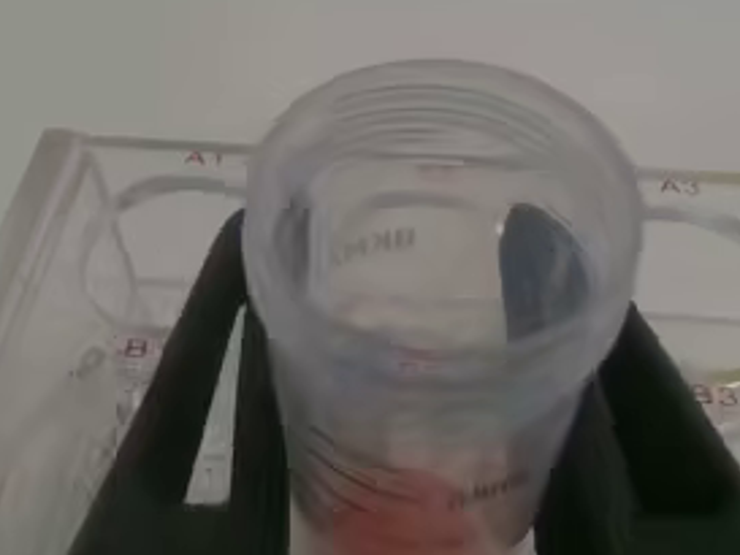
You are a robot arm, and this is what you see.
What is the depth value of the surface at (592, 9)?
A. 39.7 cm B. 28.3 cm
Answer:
B.
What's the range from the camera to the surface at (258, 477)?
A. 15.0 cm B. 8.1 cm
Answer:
B.
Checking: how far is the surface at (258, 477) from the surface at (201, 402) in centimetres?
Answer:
1.2 cm.
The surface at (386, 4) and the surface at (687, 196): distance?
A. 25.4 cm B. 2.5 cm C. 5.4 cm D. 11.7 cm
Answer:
D.
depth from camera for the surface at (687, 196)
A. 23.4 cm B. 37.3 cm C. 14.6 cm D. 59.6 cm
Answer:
A.
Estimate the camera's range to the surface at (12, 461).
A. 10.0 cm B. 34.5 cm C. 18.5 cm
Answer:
C.
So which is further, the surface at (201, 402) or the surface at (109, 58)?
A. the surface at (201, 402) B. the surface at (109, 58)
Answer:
B.
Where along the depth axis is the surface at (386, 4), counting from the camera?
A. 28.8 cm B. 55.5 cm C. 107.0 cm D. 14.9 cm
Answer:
A.
